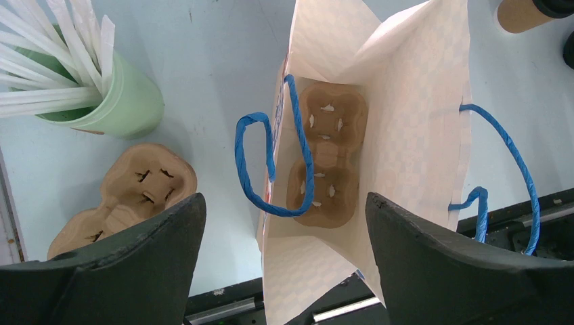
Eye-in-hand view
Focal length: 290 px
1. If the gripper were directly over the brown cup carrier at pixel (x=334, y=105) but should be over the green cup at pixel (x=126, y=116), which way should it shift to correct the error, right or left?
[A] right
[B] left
B
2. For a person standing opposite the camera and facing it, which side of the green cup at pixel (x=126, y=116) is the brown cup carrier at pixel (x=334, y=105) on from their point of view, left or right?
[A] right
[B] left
B
